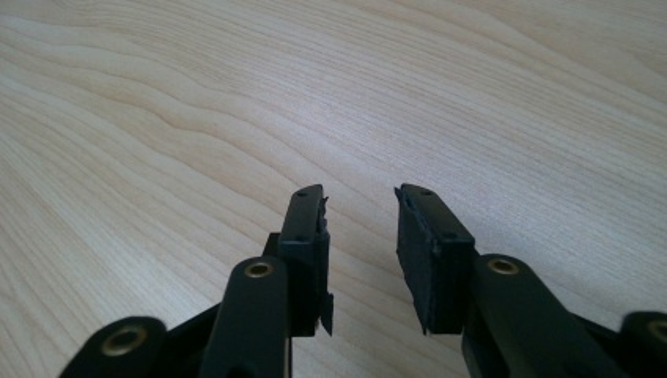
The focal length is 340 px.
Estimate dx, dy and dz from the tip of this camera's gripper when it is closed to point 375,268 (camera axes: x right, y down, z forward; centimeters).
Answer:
(0.8, 2.4, 2.1)

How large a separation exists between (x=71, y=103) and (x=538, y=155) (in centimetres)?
24.9

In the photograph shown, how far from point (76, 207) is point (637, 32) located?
27.7 centimetres

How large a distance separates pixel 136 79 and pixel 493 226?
0.667 ft

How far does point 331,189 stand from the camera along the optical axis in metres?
0.15

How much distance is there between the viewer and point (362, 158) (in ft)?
0.50

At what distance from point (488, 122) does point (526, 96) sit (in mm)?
21

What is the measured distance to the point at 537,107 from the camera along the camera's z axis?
0.15 m

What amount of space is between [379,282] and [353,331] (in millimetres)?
20

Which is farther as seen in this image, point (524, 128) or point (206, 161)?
point (206, 161)

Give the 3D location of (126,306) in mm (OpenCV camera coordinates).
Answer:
(-88, 50, 145)

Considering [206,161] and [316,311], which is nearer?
[316,311]

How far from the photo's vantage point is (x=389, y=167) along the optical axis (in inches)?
5.85

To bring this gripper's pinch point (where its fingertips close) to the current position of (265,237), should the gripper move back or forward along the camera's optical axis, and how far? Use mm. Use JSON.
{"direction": "forward", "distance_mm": 33}

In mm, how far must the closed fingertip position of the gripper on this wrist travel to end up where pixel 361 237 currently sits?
30

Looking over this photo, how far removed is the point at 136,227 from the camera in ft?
0.52

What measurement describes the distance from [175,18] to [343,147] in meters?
0.15

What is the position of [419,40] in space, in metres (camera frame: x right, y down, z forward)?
(0.044, -0.075, 0.172)

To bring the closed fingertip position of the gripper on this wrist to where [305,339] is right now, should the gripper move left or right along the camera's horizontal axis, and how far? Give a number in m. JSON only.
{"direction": "left", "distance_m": 0.019}

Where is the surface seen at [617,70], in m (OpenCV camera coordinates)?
(0.124, -0.051, 0.147)

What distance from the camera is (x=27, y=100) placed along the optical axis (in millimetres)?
208

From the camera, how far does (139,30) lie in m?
0.21

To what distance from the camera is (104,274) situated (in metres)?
0.15

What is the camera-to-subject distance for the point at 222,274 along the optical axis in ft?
0.47

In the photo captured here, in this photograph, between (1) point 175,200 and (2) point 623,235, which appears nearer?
(2) point 623,235

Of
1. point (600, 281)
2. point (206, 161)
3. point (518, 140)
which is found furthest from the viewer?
point (206, 161)

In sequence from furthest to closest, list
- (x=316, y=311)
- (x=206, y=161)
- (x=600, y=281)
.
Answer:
(x=206, y=161), (x=600, y=281), (x=316, y=311)
